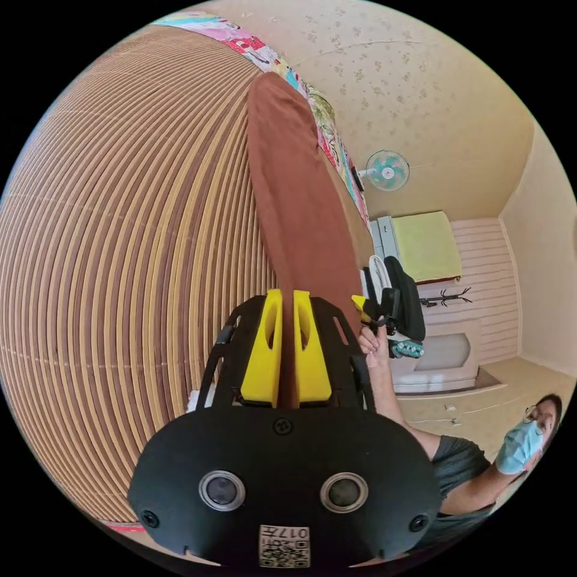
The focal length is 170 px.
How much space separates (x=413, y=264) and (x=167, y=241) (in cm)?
238.2

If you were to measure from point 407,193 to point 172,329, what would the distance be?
92.15 inches

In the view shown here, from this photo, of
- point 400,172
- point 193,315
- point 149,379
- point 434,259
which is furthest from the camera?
point 434,259

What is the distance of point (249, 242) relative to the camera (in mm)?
192

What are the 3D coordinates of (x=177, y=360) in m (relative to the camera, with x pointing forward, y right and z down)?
(0.111, -0.090, 0.052)

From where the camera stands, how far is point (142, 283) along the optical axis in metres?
0.10

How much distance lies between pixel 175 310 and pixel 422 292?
103.11 inches

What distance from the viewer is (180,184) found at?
11.9 cm

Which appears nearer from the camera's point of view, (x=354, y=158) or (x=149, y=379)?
(x=149, y=379)

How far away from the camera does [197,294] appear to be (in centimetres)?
13.5

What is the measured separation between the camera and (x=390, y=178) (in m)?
1.04

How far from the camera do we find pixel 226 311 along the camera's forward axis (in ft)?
0.52

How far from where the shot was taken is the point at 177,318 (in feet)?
0.38

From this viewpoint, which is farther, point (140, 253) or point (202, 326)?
point (202, 326)

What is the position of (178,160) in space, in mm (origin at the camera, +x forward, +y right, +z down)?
(114, -112, -132)

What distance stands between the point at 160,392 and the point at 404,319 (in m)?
0.75

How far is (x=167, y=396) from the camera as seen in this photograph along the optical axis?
97 millimetres

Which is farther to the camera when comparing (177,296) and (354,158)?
(354,158)

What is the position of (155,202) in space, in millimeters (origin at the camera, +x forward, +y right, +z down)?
(101, -113, -77)

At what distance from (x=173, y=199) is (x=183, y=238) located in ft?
0.13

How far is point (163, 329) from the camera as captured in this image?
0.348ft

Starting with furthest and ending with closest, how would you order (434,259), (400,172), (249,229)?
(434,259) > (400,172) > (249,229)

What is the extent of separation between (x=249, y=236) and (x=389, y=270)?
26.01 inches
